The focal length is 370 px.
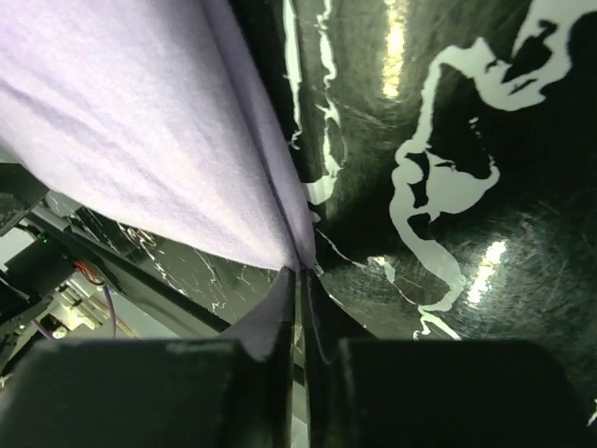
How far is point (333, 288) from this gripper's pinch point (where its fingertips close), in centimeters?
1.7

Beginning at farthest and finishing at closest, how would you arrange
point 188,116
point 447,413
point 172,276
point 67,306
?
1. point 67,306
2. point 172,276
3. point 188,116
4. point 447,413

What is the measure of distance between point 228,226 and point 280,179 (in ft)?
0.139

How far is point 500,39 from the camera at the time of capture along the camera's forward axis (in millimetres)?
61

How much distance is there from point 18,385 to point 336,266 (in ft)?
0.379

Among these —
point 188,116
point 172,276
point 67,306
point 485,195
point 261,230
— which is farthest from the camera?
point 67,306

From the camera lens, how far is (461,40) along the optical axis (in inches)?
2.54

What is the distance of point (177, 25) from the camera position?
9.2cm

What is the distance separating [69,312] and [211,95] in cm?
161.0

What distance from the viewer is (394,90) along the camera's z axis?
78 millimetres

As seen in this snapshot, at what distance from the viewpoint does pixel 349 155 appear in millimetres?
98

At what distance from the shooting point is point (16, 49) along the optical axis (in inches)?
5.74

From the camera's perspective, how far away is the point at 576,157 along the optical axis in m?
0.067

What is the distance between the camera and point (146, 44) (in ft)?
0.332

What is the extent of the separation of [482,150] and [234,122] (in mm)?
66

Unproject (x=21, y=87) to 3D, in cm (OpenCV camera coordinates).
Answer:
(-12.7, -6.4, 16.3)

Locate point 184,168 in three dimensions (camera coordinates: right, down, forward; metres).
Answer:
(-0.044, -0.022, 0.135)

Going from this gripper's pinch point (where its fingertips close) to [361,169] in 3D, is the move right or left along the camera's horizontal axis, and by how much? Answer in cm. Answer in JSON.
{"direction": "right", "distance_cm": 1.8}

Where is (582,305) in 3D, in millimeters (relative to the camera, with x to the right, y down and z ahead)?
(68, 19, 88)

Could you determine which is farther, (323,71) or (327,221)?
(327,221)

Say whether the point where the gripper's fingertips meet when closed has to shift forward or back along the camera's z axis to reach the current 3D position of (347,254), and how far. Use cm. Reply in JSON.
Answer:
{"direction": "back", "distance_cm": 1.8}

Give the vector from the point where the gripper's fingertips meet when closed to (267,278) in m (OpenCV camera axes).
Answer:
(-0.016, 0.006, 0.037)

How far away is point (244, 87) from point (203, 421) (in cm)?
8.7

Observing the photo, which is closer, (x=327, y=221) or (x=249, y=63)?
(x=249, y=63)

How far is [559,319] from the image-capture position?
95mm

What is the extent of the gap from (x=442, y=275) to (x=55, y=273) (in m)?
0.503
